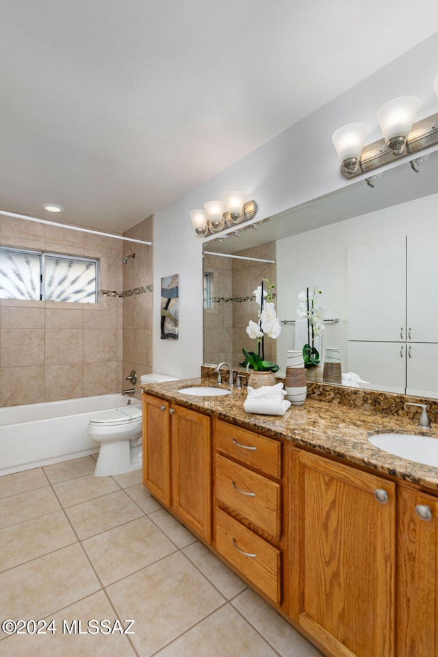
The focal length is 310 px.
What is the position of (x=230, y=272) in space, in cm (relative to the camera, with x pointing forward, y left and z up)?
(233, -8, 42)

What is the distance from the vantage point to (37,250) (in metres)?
3.41

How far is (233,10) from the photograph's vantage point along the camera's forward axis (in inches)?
47.5

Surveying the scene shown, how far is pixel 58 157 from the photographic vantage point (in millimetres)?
2242

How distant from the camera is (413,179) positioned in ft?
4.54

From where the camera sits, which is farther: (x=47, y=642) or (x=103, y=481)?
(x=103, y=481)

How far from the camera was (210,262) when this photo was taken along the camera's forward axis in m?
2.51

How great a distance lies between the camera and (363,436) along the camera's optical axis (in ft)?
3.71

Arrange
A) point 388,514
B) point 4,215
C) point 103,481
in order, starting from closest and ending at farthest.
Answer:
point 388,514 < point 103,481 < point 4,215

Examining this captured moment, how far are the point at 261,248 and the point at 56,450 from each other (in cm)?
256

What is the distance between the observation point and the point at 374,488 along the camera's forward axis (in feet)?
3.02

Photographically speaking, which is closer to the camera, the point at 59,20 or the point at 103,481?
the point at 59,20

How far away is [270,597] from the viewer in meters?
1.25

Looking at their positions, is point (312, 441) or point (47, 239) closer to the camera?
point (312, 441)

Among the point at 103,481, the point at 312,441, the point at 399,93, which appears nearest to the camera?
the point at 312,441

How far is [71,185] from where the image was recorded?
2682 millimetres

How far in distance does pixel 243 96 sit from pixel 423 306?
1385mm

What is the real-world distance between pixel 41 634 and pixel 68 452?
1.84 meters

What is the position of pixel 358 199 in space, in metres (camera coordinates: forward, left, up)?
(1.56, -0.70, 0.65)

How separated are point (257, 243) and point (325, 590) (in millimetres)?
1816

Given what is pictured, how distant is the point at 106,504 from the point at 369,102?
2.85 metres

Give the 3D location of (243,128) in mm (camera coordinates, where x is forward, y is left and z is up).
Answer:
(1897, -152, 1217)

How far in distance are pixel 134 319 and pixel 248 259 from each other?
193 centimetres
